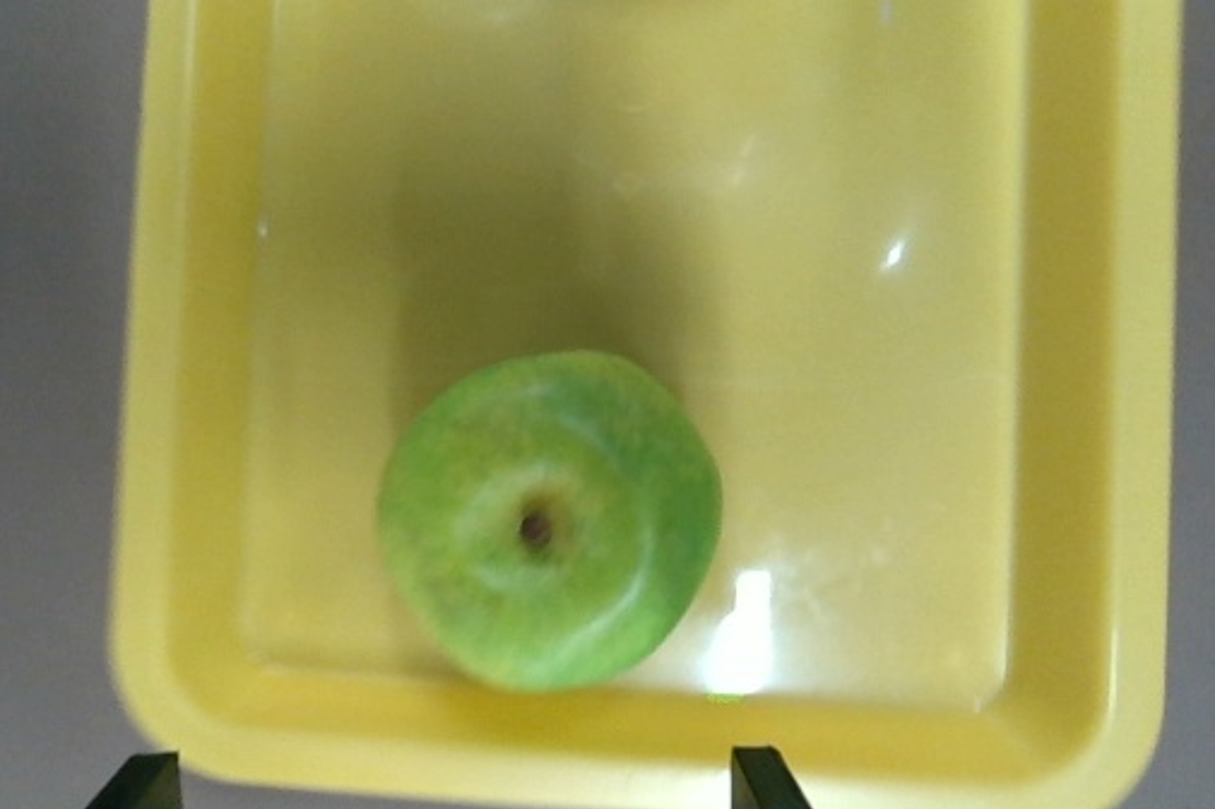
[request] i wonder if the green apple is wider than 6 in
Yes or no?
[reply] no
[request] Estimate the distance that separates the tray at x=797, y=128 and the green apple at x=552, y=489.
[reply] approx. 5.3 in
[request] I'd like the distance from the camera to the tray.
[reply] approx. 10.1 in
